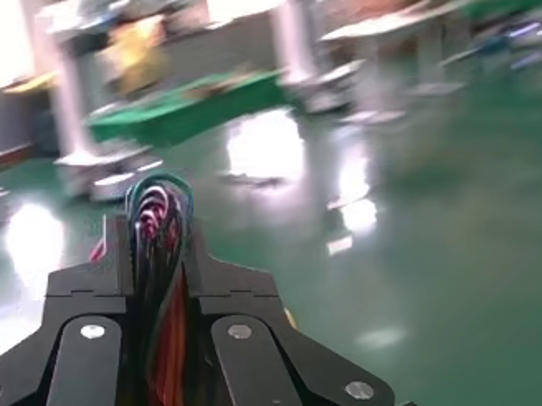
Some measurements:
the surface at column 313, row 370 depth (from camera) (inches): 4.3
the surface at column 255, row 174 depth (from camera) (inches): 163.5
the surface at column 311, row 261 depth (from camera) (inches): 117.7
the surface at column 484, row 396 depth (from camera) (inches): 81.0
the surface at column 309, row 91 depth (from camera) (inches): 203.5
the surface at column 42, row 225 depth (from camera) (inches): 148.4
